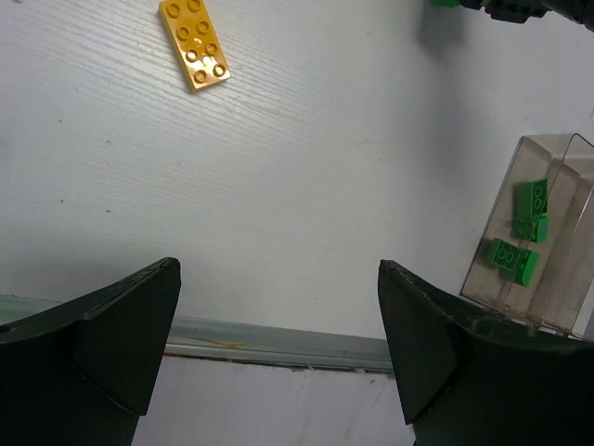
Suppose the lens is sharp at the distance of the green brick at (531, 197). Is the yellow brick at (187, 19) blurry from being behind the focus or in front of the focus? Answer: in front of the focus
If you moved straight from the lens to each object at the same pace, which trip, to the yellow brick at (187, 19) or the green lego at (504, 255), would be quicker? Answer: the yellow brick
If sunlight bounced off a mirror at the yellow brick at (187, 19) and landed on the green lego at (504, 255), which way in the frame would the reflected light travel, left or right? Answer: right
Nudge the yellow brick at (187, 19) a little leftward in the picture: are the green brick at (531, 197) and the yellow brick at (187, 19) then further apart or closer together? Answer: further apart
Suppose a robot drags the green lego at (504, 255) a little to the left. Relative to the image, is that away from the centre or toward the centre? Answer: toward the centre
